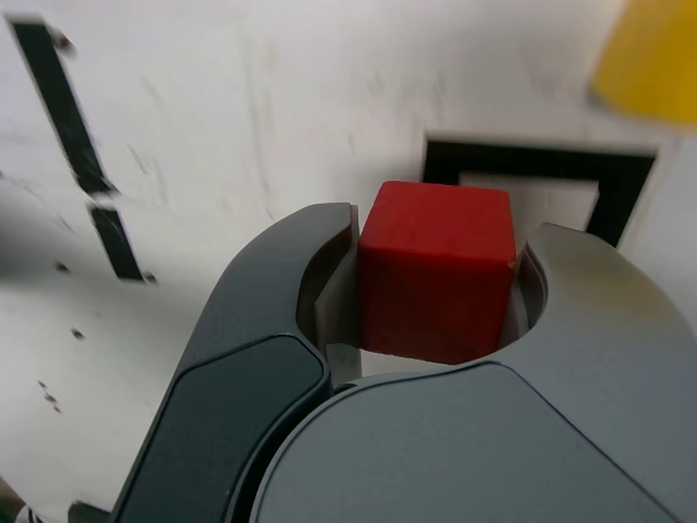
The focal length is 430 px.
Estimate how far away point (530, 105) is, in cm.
17.2
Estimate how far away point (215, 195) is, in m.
0.225
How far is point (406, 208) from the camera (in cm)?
12.2
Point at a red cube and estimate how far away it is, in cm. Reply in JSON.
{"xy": [438, 269], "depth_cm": 10.6}
